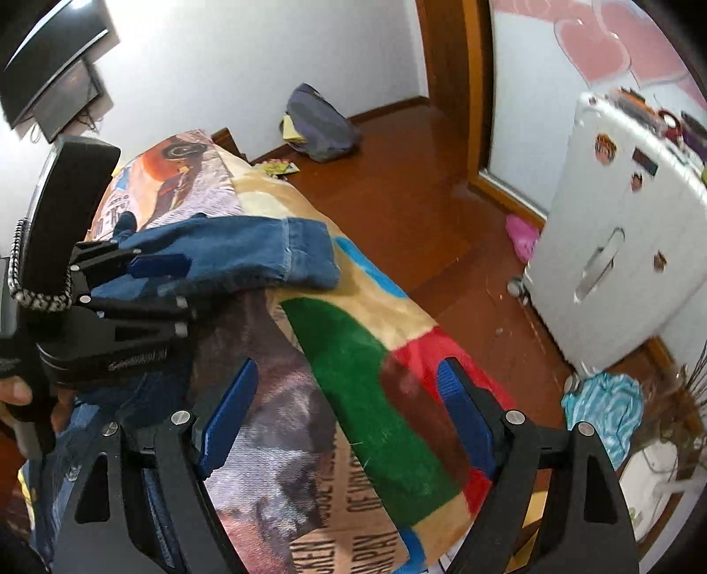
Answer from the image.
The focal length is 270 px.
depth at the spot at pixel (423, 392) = 0.167 m
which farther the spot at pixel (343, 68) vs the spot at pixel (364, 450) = the spot at pixel (343, 68)
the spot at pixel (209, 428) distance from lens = 0.067 m
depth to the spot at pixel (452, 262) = 0.848 m
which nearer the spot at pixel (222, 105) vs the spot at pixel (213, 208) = the spot at pixel (213, 208)
